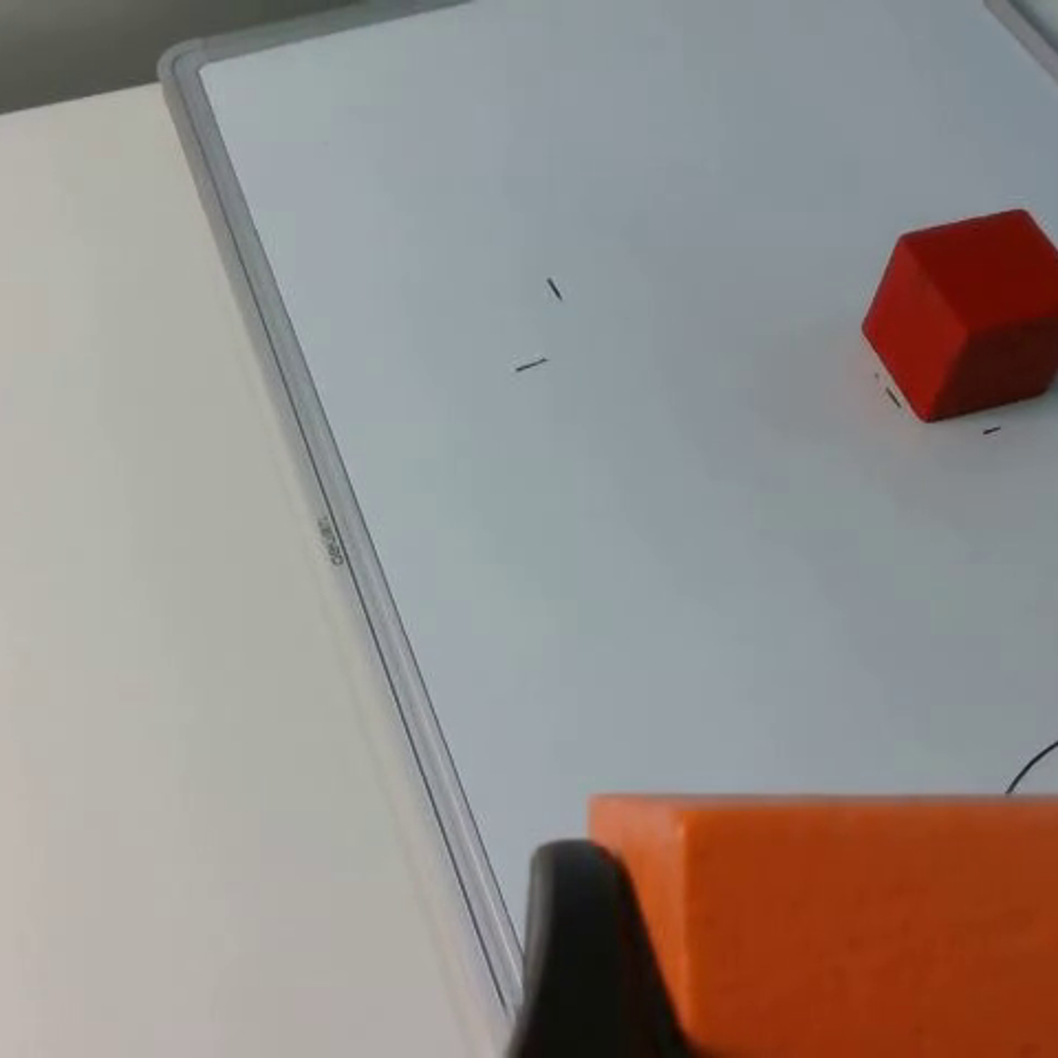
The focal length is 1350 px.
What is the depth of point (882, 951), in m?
0.090
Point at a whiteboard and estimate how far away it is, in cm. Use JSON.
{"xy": [682, 560], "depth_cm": 47.5}
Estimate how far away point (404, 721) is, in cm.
44.6
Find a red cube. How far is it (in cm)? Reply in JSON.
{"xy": [981, 309], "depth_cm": 46.8}
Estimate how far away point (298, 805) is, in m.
0.436
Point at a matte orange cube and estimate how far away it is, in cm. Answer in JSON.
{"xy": [821, 926], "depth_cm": 9.0}
